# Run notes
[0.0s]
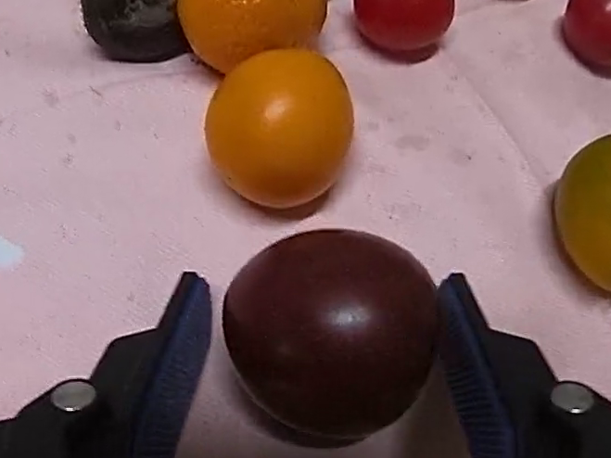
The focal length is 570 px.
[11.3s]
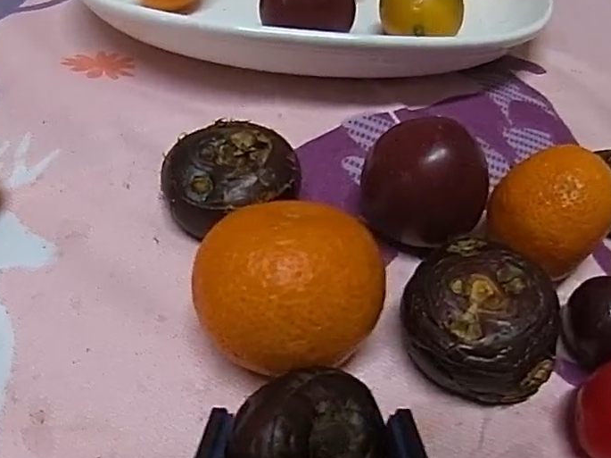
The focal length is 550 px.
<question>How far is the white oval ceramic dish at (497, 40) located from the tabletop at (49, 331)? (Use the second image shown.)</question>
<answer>Roughly 18.6 cm.</answer>
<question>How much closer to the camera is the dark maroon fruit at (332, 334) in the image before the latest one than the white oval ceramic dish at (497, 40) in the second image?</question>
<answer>9.6 cm.</answer>
